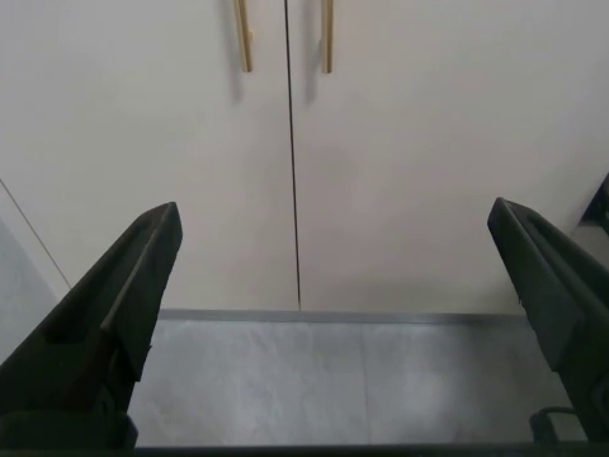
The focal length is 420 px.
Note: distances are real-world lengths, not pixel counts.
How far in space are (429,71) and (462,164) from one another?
0.407 ft

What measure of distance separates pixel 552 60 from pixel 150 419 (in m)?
0.745

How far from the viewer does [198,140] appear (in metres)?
0.468

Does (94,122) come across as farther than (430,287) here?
No

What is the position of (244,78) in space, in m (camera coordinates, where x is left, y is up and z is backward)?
(0.060, 0.149, -0.415)

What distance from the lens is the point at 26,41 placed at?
396 mm

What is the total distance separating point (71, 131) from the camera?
0.463 m

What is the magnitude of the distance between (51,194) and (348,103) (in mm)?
387

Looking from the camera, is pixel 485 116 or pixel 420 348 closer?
pixel 485 116

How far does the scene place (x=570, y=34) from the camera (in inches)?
14.82

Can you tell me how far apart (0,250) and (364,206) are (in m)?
0.493

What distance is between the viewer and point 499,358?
74.1cm

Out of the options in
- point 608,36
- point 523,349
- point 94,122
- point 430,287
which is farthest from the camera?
point 523,349

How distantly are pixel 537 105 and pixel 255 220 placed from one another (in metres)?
0.348

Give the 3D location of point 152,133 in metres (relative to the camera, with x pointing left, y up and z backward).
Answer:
(0.167, 0.104, -0.463)

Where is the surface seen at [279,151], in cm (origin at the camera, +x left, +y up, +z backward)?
(2.8, 8.7, -47.5)

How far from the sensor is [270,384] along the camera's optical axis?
72.8 centimetres

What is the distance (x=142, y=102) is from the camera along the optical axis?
1.433 ft

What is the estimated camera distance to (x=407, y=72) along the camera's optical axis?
407 millimetres

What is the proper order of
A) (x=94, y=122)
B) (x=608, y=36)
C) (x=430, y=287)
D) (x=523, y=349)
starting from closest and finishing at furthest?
(x=608, y=36)
(x=94, y=122)
(x=430, y=287)
(x=523, y=349)

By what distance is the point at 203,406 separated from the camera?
70.4cm

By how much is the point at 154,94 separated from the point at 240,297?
35.2 cm
